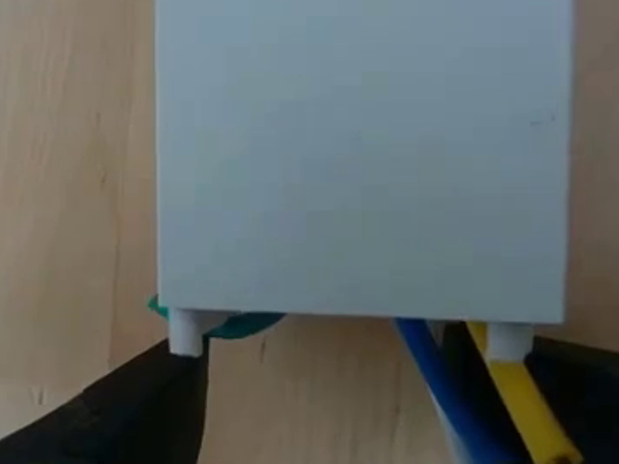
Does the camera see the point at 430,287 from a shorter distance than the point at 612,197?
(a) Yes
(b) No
(a) Yes
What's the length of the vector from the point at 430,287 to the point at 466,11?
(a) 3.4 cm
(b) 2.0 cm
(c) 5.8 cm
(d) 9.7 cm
(a) 3.4 cm
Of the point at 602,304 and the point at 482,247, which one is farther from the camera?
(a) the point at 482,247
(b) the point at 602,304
(b) the point at 602,304
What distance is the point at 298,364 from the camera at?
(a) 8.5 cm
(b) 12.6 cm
(b) 12.6 cm
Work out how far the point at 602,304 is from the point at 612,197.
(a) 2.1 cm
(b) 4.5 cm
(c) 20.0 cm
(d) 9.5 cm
(a) 2.1 cm
